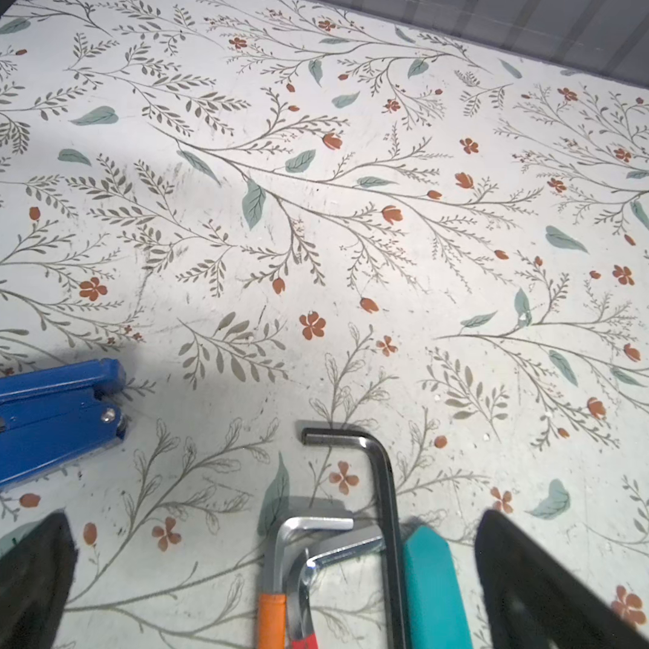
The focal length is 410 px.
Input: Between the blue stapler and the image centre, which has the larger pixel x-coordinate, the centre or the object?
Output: The centre.
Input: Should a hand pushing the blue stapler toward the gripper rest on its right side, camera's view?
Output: No.
